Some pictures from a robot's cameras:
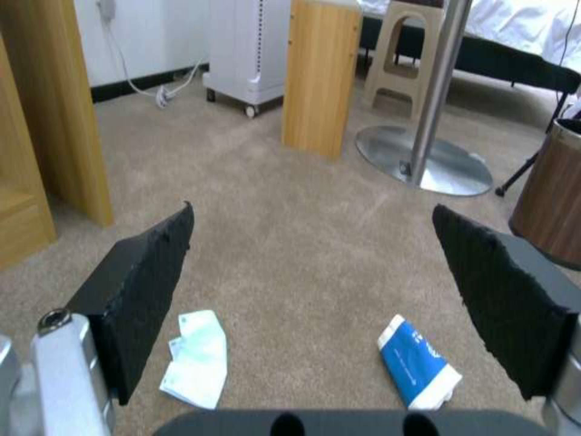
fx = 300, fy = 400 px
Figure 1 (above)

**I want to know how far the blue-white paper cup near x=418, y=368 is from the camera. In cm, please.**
I'd estimate 46.9 centimeters.

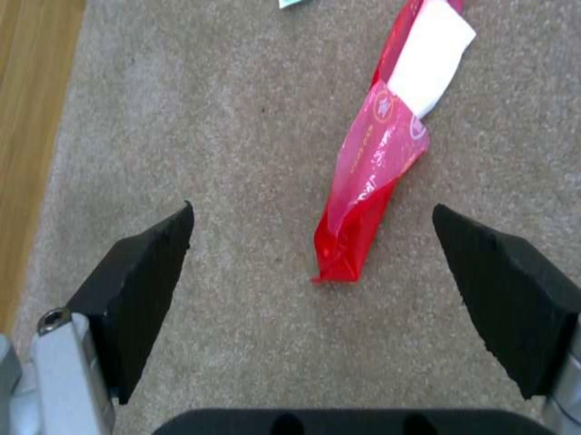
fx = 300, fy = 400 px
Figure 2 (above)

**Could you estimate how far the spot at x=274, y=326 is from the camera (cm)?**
27.2 centimeters from the camera.

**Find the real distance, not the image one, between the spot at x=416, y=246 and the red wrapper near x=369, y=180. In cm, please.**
The distance is about 6.2 centimeters.

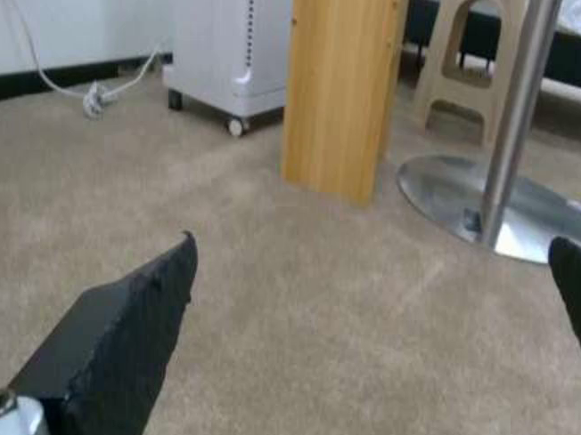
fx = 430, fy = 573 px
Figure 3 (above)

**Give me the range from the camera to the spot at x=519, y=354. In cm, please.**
Close to 67.8 centimeters.

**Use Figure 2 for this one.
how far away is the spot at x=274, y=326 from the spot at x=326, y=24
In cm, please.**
About 23.3 centimeters.

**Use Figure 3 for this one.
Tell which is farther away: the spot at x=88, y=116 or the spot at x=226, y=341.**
I think the spot at x=88, y=116.

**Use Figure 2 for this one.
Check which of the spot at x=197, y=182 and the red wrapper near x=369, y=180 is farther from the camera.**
The more distant is the spot at x=197, y=182.

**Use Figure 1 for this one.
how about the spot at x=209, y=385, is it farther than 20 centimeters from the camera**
Yes

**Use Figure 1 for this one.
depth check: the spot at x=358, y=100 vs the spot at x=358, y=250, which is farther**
The spot at x=358, y=100 sits farther back.

